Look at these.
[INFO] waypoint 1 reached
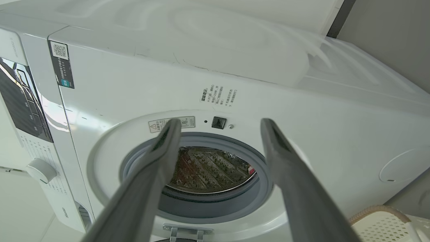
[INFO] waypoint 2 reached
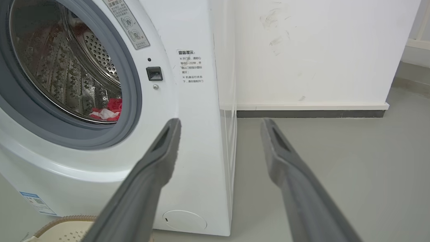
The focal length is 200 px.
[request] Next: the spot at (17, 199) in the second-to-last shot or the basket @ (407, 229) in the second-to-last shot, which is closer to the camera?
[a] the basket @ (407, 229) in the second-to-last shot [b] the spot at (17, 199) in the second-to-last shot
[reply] [a]
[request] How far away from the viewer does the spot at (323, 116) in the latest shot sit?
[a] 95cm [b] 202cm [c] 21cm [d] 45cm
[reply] [a]
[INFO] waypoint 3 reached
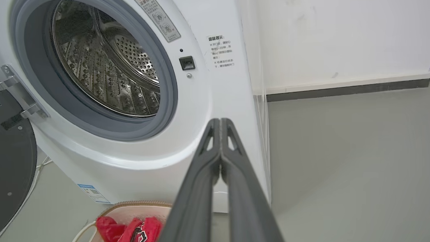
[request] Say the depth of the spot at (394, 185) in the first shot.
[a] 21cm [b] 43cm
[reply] [b]
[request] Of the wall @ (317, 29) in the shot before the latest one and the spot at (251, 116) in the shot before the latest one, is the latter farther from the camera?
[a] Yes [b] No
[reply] [a]
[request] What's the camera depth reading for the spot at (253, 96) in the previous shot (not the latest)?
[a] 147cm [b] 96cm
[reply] [b]
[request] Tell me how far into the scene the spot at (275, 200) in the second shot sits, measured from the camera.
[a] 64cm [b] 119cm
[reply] [a]
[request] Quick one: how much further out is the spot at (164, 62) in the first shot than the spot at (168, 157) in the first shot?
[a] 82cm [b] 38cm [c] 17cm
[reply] [c]
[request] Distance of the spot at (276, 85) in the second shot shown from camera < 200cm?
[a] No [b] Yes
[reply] [b]
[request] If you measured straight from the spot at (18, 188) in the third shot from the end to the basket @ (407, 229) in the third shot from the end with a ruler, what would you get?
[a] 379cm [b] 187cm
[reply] [b]
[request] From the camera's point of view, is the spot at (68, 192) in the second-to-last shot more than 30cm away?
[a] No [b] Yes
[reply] [b]
